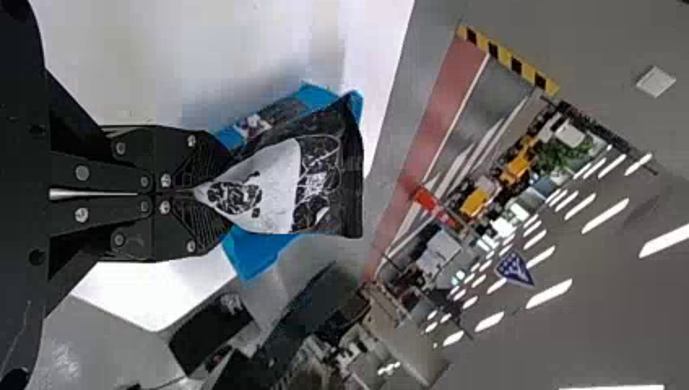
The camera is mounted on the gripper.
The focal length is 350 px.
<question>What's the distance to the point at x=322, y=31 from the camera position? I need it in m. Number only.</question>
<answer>0.44</answer>
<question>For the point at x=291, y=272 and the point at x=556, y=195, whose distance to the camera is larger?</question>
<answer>point at x=556, y=195</answer>
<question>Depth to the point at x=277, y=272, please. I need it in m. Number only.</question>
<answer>3.41</answer>
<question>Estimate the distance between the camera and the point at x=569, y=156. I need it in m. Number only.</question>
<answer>9.82</answer>
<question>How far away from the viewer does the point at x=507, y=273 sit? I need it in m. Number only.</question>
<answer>4.98</answer>
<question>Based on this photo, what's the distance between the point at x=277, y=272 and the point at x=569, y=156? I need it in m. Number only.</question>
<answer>9.64</answer>
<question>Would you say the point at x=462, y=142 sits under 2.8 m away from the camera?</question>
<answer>nope</answer>
